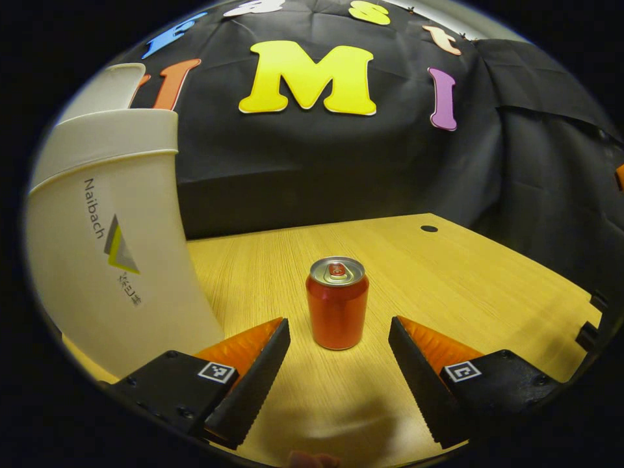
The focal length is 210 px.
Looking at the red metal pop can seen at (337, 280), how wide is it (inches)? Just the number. 2.1
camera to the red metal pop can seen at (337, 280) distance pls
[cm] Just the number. 17.5
